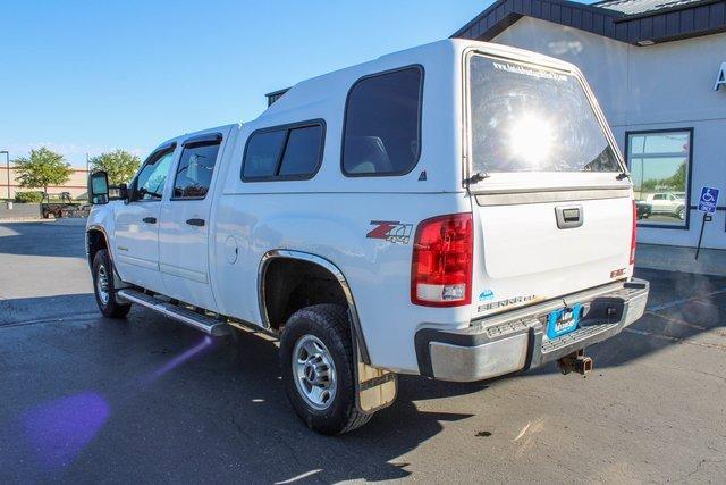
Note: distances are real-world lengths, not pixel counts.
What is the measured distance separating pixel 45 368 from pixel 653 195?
12.4 m

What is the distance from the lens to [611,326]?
3.78m

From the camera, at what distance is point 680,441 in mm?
3645

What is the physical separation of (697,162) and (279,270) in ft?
36.8

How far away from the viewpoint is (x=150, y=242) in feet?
18.6

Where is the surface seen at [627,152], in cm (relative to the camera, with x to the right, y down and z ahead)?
(606, -205, 1329)

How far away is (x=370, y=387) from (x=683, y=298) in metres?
6.33

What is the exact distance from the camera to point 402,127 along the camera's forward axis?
131 inches

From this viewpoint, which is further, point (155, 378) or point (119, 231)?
point (119, 231)

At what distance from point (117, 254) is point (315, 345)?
3671 mm

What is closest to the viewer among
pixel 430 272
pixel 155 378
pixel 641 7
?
pixel 430 272

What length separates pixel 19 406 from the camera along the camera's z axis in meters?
4.33

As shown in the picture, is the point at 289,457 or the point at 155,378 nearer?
the point at 289,457

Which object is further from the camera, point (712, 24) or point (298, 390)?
point (712, 24)

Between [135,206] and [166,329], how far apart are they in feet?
4.98

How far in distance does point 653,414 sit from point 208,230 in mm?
3587

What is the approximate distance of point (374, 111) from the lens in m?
3.53

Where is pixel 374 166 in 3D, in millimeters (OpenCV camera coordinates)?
(70, -445, 3400)

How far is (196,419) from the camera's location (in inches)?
159

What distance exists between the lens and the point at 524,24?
49.0 feet

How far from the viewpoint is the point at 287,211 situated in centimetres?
387

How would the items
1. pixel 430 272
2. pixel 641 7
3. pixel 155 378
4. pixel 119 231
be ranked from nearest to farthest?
1. pixel 430 272
2. pixel 155 378
3. pixel 119 231
4. pixel 641 7

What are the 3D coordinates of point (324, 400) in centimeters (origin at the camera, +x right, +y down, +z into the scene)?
(-25, 103, 380)
